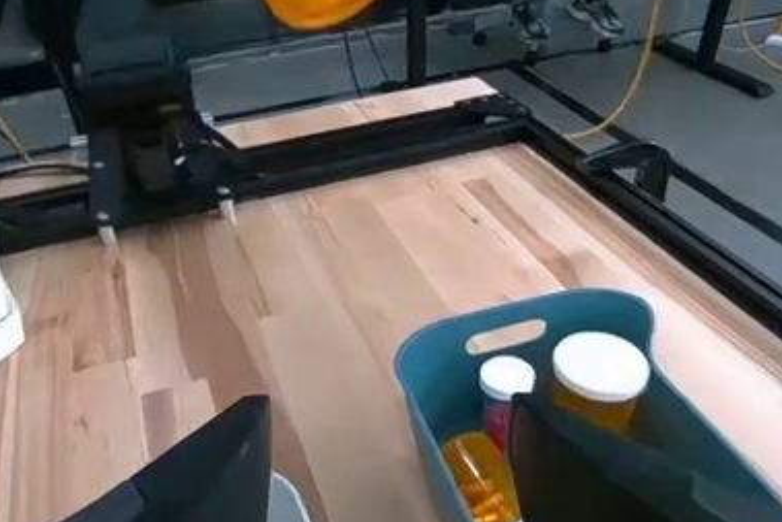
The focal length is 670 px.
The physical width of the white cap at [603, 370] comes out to 4.7cm.
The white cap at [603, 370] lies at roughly 32.8cm from the camera.
